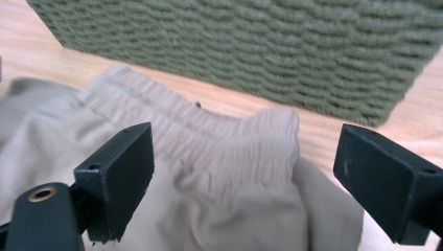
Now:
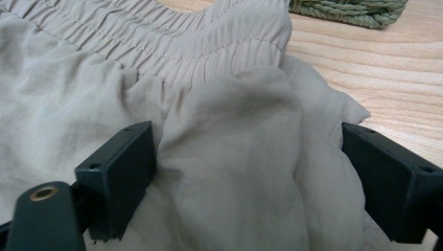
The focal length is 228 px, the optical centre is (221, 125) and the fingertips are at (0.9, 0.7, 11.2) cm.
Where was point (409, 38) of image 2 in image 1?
[396, 135]
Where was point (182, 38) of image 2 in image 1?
[222, 141]
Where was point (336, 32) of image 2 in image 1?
[338, 127]
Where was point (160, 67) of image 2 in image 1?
[207, 164]
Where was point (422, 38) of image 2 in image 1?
[407, 136]
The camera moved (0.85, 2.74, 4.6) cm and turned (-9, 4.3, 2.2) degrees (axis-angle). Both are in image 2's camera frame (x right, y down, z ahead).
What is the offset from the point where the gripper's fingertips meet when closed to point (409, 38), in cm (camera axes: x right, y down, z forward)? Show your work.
In image 1: (396, 135)
Lens distortion: small
Corrected for the turn = (396, 135) rotated by (9, -4.3, -2.2) degrees = (371, 93)
Parallax in y = 93 − 38 = 55 px
Pixels from centre = 93 − 125 = -32 px
Depth = (focal length × move down − pixels from centre × move ahead) ÷ parallax = (228 × 2.74 − (-32) × 4.6) ÷ 55 = (624.72 − (-147.2)) ÷ 55 = 771.92 ÷ 55 = 14.0 cm
Right of the camera ≈ 11.7 cm
Down from the camera ≈ -5.4 cm
Offset = (right, down, depth) − fingertips = (11.7, -5.4, 14.0) − (0.9, 0.7, 11.2) = (10.8, -6.1, 2.8) cm
Between the fingers? no
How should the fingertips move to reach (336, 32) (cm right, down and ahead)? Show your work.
In image 1: (338, 127)
Lens distortion: small
Corrected for the turn = (338, 127) rotated by (9, -4.3, -2.2) degrees = (318, 87)
Parallax in y = 87 − 32 = 55 px
Pixels from centre = 87 − 125 = -38 px
Depth = (focal length × move down − pixels from centre × move ahead) ÷ parallax = (228 × 2.74 − (-38) × 4.6) ÷ 55 = (624.72 − (-174.8)) ÷ 55 = 799.52 ÷ 55 = 14.5 cm
Right of the camera = (x − centre x) × depth ÷ focal length = (336 − 221) × 14.5 ÷ 228 = 7.3 cm
Down from the camera = (y − centre y) × depth ÷ focal length = (32 − 125) × 14.5 ÷ 228 = -5.9 cm
Offset = (right, down, depth) − fingertips = (7.3, -5.9, 14.5) − (0.9, 0.7, 11.2) = (6.4, -6.6, 3.3) cm
Between the fingers? no
